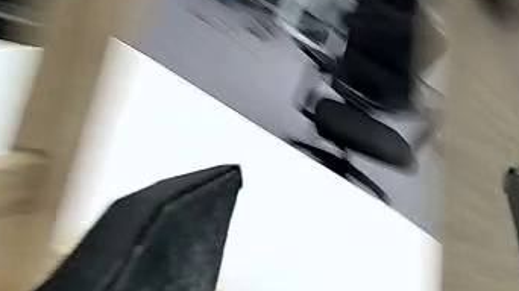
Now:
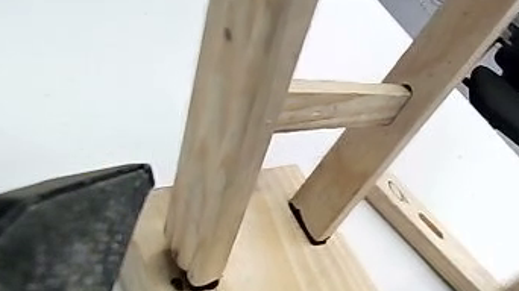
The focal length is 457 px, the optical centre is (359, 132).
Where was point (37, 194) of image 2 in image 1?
on the gripper
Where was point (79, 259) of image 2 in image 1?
on the gripper
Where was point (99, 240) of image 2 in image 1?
on the gripper
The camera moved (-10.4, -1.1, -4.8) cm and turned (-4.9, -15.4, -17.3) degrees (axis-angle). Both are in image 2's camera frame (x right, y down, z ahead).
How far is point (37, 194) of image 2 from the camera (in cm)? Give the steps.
In image 1: it moves with the camera, so can't triangulate
Depth by eye ≈ 6.2 cm
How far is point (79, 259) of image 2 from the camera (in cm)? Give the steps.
In image 1: it moves with the camera, so can't triangulate
Depth by eye ≈ 7.0 cm
